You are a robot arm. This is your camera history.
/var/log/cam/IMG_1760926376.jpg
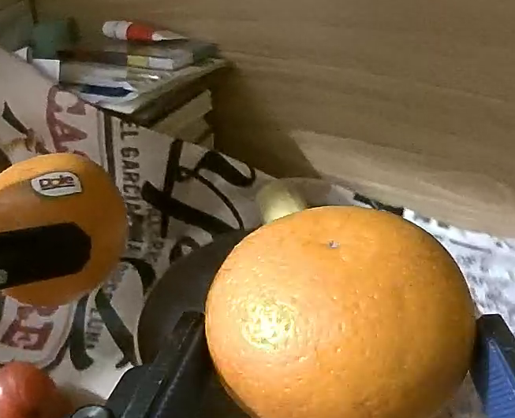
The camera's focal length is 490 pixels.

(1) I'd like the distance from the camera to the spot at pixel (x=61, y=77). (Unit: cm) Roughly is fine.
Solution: That's 34 cm.
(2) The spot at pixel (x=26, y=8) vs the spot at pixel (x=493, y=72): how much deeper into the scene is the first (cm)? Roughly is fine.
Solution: Around 20 cm deeper.
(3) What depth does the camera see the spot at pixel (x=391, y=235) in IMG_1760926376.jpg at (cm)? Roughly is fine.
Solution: Somewhere near 10 cm.
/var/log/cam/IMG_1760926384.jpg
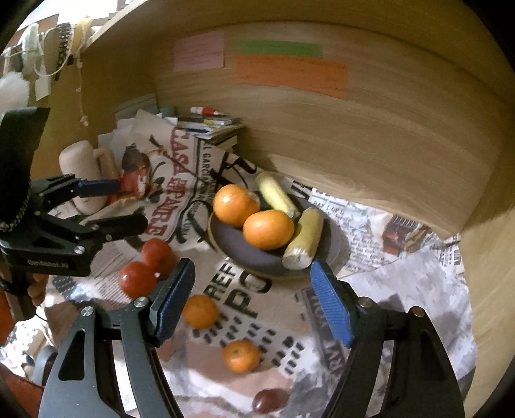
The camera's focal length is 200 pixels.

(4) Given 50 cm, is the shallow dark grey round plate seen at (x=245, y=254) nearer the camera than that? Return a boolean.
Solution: true
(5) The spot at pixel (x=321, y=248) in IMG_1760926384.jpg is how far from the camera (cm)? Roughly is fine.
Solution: 26 cm.
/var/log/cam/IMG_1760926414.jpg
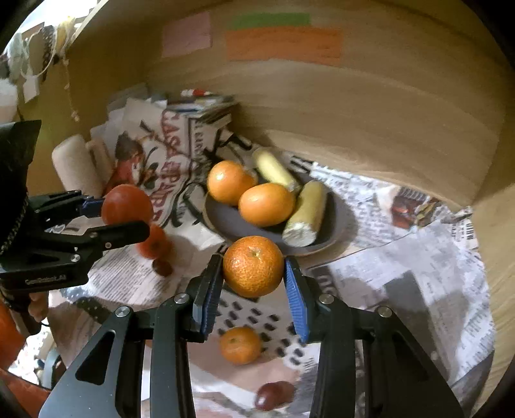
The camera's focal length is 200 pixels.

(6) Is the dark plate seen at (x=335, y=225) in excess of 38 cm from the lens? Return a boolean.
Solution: false
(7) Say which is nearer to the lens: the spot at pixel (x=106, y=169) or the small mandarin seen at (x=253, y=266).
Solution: The small mandarin seen at (x=253, y=266) is nearer.
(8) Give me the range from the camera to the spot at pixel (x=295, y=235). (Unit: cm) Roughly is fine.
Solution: It's 21 cm away.
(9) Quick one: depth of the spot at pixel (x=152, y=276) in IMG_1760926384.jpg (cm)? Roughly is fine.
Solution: Maybe 20 cm.
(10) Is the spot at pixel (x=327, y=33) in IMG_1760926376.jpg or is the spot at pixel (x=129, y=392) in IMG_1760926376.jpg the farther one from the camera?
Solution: The spot at pixel (x=327, y=33) in IMG_1760926376.jpg lies farther out.
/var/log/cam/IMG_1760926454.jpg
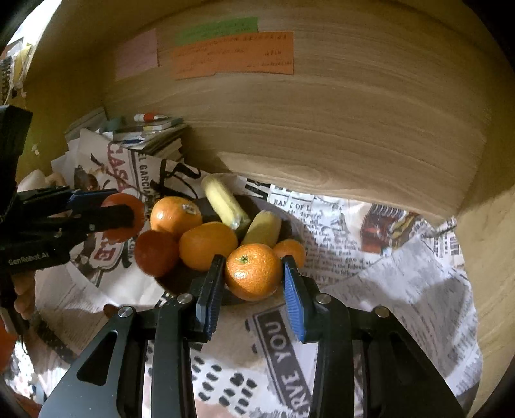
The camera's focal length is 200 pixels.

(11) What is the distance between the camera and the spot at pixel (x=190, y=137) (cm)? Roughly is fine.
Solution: It's 33 cm away.
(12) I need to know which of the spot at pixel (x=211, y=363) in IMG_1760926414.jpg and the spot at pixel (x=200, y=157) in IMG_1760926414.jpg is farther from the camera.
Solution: The spot at pixel (x=200, y=157) in IMG_1760926414.jpg, by depth.
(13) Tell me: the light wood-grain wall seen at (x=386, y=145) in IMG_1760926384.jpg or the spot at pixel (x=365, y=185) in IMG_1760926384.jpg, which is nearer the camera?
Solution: That would be the light wood-grain wall seen at (x=386, y=145) in IMG_1760926384.jpg.
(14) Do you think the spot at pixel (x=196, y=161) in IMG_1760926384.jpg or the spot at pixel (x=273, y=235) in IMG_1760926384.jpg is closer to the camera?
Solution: Looks like the spot at pixel (x=273, y=235) in IMG_1760926384.jpg.
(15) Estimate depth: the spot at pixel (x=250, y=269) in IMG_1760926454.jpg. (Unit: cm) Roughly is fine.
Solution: It's roughly 10 cm from the lens.
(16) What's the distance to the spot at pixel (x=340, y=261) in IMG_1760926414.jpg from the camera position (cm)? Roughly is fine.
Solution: Close to 21 cm.
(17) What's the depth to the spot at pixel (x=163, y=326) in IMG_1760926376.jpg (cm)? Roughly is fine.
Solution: Somewhere near 28 cm.
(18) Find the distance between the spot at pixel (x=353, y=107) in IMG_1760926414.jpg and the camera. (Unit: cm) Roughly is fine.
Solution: Estimated at 25 cm.
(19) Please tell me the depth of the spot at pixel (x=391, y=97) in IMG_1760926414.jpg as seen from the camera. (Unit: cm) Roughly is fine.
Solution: Estimated at 20 cm.
